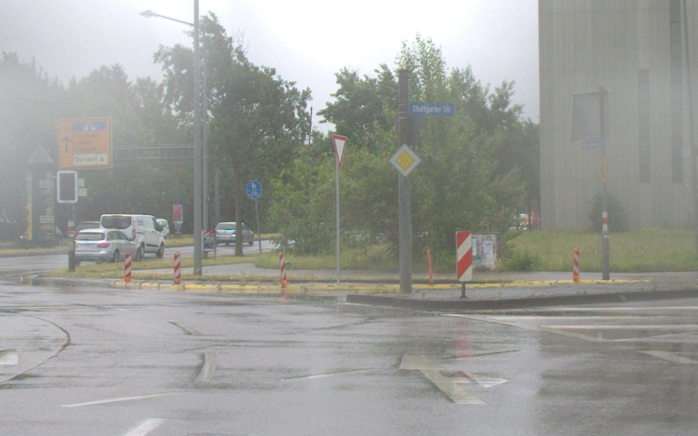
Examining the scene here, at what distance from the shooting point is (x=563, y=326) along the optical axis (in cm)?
2796

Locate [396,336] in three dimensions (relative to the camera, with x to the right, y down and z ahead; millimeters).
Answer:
(717, 1796, 28392)

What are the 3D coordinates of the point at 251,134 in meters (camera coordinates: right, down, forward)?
(-4.07, -3.47, 77.90)

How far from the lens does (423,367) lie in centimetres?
2822

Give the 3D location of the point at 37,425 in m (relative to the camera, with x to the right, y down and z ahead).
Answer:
(-1.99, 1.32, 11.88)

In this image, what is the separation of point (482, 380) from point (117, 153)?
1138 inches

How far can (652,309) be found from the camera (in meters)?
27.7

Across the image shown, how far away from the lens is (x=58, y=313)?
182 feet

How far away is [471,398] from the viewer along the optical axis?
92.4 ft

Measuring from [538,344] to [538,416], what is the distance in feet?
3.55

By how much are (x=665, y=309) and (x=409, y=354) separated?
5062 mm

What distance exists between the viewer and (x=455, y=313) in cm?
2817

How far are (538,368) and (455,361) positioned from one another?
4.13ft

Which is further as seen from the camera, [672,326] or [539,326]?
[539,326]

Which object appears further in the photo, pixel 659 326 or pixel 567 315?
pixel 567 315

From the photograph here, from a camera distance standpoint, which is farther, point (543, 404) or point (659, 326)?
point (543, 404)

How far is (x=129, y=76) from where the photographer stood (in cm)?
5557

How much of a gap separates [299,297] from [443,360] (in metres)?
9.69

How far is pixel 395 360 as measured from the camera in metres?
28.3

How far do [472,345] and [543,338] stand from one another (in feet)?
3.63

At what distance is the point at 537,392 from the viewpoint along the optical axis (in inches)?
1103
